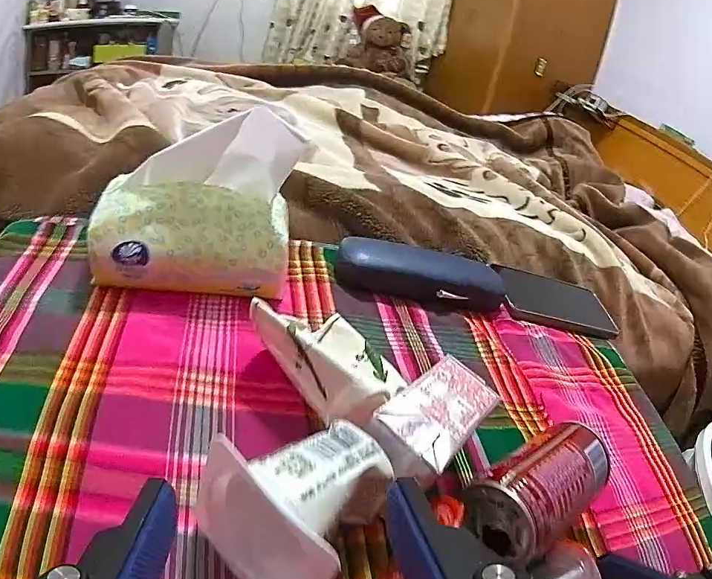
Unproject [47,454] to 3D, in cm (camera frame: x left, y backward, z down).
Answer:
(14.2, -16.6, 7.2)

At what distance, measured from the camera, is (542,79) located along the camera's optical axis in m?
1.861

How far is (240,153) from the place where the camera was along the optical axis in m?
0.289

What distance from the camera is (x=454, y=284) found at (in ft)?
1.209

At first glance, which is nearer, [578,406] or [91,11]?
[578,406]

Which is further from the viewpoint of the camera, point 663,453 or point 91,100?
point 91,100

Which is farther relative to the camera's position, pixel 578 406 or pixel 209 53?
pixel 209 53

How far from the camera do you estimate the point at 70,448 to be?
0.571ft

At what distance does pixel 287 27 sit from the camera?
86.11 inches

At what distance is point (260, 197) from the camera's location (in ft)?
1.025

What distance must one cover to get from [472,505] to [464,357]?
0.150 metres

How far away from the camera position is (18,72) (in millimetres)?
1569

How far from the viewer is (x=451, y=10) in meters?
2.222

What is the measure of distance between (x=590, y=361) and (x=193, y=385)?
1.114ft

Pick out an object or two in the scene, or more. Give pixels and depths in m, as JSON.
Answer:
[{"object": "white cup", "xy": [290, 516], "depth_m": 0.125}]

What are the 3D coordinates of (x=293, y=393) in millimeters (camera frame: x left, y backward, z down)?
(35, -249, 58)

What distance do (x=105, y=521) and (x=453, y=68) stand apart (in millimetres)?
2517

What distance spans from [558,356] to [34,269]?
0.425m
